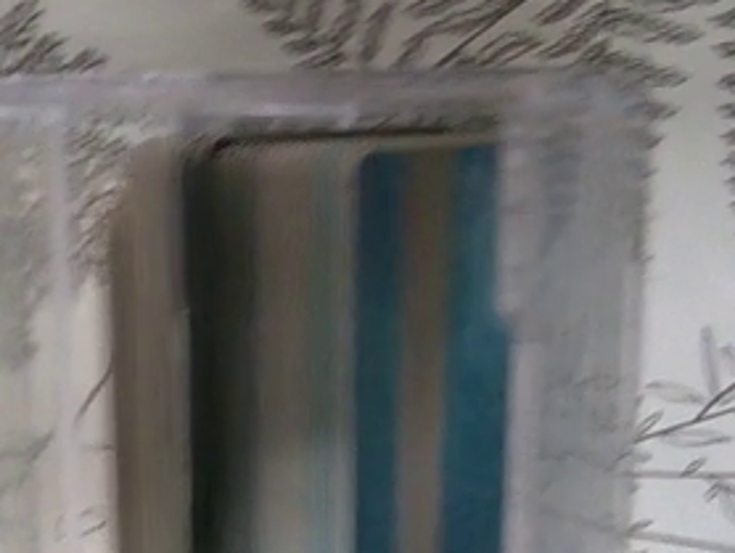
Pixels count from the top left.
### What distance is there between the surface at (590, 223) and the surface at (72, 506)?
Options: 9.4 cm | 14.1 cm
9.4 cm

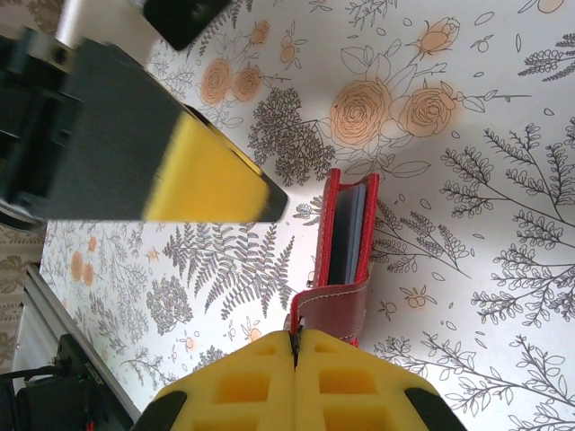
### What distance is there between the surface at (69, 338) and the surface at (436, 161)?
Options: 100.7 cm | 49.0 cm
49.0 cm

